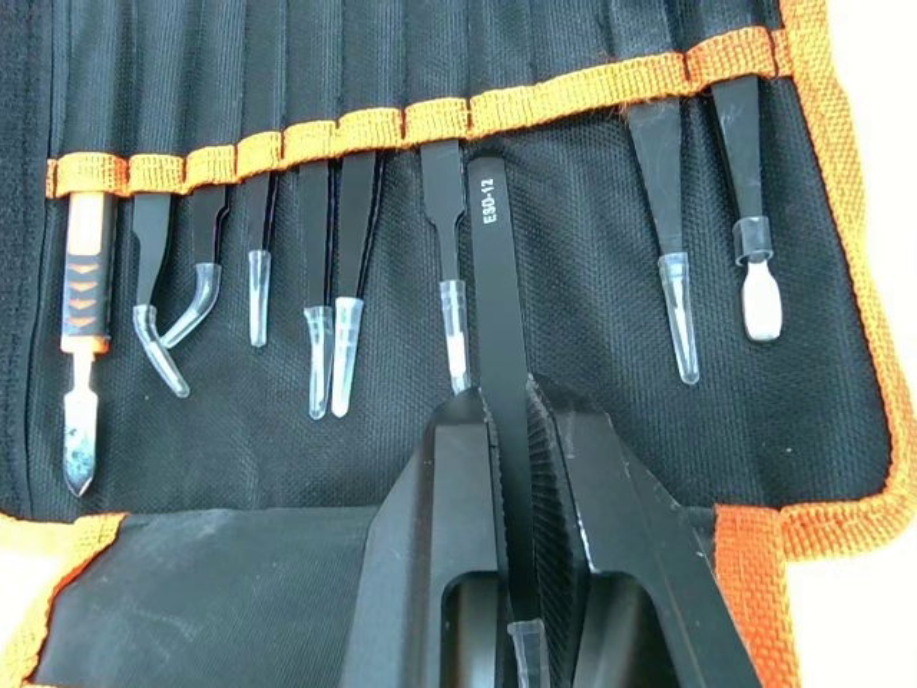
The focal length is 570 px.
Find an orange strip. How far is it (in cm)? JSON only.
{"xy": [747, 50], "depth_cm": 11.3}
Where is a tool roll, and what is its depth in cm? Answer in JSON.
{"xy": [179, 99], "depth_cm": 15.2}
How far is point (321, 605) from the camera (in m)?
0.11
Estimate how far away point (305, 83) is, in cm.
14.1
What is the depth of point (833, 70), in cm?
11.0
